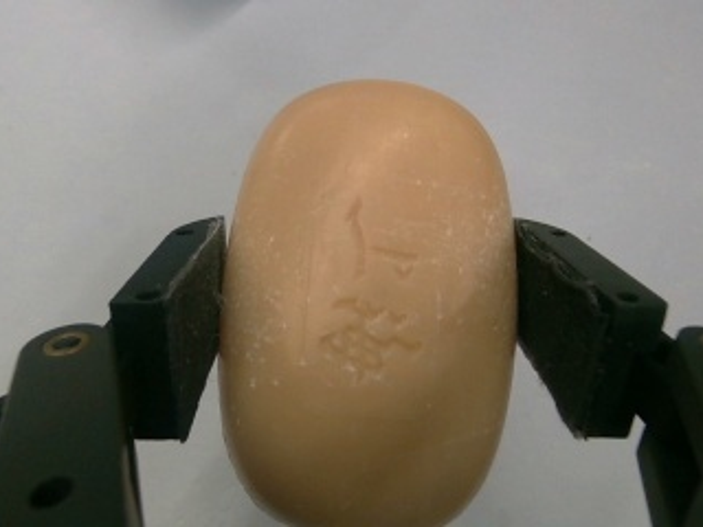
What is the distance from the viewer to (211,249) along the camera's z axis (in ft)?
0.301

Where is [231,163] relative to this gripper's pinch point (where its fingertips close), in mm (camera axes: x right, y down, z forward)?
(-51, -37, 89)

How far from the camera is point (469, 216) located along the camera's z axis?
0.292 ft

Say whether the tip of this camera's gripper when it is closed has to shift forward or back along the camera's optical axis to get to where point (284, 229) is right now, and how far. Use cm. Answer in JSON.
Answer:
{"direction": "back", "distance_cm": 2.2}

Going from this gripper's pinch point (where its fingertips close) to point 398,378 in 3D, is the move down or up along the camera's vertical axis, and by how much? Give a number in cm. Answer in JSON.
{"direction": "down", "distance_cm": 2.4}

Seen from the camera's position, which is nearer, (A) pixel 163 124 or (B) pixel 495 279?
(B) pixel 495 279

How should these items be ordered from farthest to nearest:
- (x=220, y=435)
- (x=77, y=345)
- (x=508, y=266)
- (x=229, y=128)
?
(x=229, y=128) > (x=220, y=435) > (x=508, y=266) > (x=77, y=345)

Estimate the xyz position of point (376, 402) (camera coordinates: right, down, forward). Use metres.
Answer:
(0.004, 0.023, 0.078)

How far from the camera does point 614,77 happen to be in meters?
0.209

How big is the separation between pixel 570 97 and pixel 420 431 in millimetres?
180

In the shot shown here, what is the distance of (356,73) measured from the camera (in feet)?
0.684

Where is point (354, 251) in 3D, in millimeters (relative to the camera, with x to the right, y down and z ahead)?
(0, -2, 82)

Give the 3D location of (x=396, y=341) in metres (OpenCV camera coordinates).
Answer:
(0.007, 0.013, 0.080)

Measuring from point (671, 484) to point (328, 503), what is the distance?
0.051 meters

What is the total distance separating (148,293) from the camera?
7.2 centimetres

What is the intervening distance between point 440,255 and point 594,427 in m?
0.037

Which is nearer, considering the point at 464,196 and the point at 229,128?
the point at 464,196

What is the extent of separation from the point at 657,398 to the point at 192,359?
2.90 inches

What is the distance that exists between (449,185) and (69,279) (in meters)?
0.161

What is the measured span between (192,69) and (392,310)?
178 mm

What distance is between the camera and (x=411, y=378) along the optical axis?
0.079m

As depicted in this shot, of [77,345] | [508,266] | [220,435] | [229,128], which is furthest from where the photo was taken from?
[229,128]

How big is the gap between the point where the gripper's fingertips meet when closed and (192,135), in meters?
0.126

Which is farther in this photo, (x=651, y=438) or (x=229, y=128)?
(x=229, y=128)

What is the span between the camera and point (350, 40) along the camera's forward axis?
0.214 m

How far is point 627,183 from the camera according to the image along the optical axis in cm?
19.6

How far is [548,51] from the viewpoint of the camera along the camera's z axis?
21.3cm
